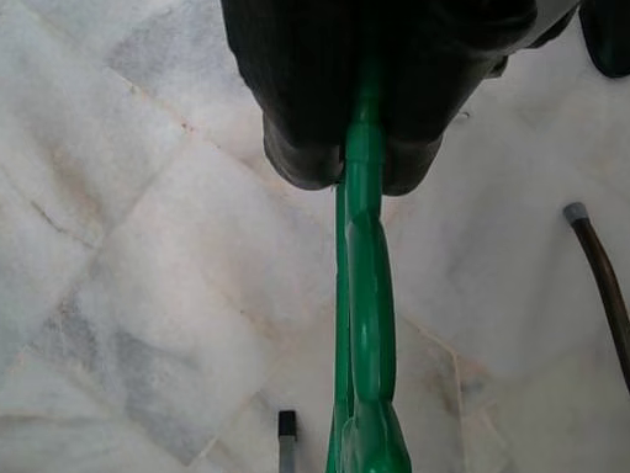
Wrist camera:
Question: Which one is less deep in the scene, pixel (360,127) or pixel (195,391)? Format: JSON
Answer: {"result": "pixel (360,127)"}

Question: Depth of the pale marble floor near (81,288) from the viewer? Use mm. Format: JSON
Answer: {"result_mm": 627}

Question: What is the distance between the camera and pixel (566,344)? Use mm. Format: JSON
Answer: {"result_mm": 597}

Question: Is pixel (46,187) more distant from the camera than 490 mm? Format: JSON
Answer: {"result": true}

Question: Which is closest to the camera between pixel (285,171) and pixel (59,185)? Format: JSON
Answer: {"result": "pixel (285,171)"}

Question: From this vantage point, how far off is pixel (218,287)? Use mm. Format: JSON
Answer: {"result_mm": 618}

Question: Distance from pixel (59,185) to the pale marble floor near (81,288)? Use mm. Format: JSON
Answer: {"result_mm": 131}

